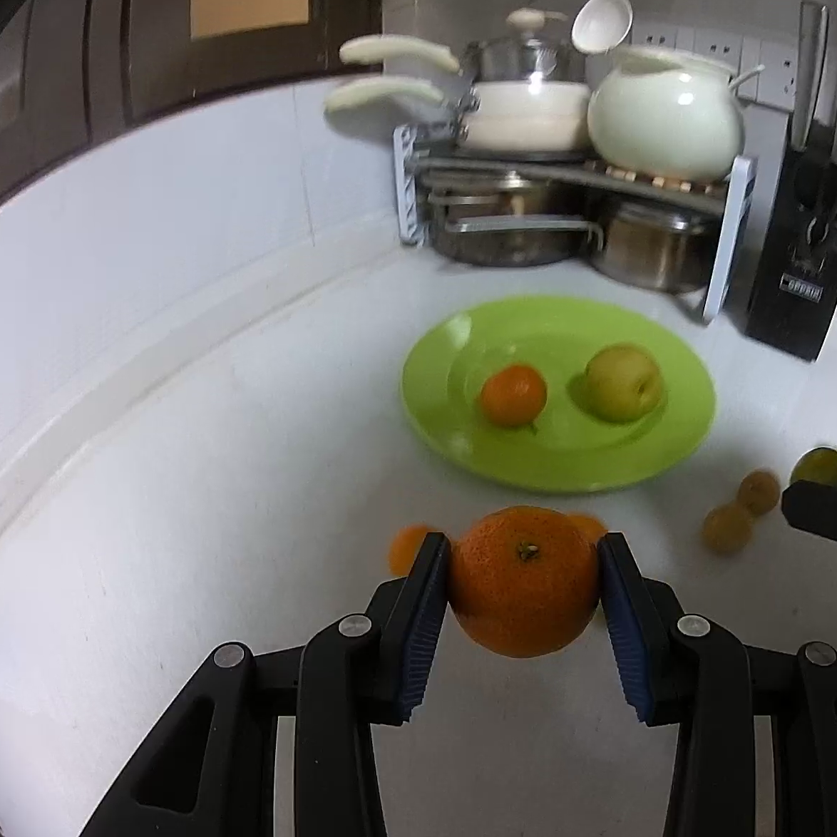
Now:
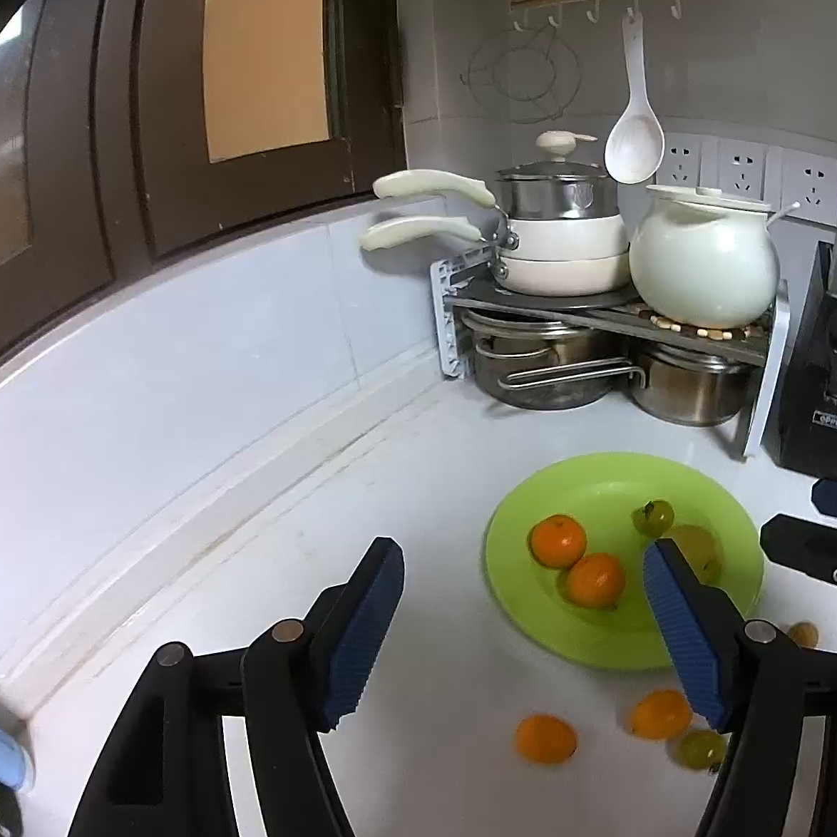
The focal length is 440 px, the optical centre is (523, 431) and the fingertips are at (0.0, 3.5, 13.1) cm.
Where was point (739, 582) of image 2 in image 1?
[684, 422]
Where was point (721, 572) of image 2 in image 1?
[664, 414]
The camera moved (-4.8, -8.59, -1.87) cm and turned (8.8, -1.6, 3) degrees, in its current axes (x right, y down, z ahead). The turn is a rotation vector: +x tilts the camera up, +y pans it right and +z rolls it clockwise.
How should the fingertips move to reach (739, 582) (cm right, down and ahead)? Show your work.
In image 1: (684, 422)
Lens distortion: too large to triangulate
Depth by eye ≈ 29.1 cm
Right of the camera ≈ 16.4 cm
Down from the camera ≈ 11.5 cm
Offset = (right, down, depth) - fingertips = (16.4, 11.5, 29.1) - (0.0, 3.5, 13.1) = (16.4, 8.0, 16.0) cm
Between the fingers? no
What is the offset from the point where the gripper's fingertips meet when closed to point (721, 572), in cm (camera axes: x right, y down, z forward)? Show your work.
In image 1: (664, 414)
Lens distortion: too large to triangulate
Depth by eye ≈ 30.5 cm
Right of the camera ≈ 15.5 cm
Down from the camera ≈ 11.0 cm
Offset = (right, down, depth) - fingertips = (15.5, 11.0, 30.5) - (0.0, 3.5, 13.1) = (15.5, 7.5, 17.4) cm
Between the fingers? no
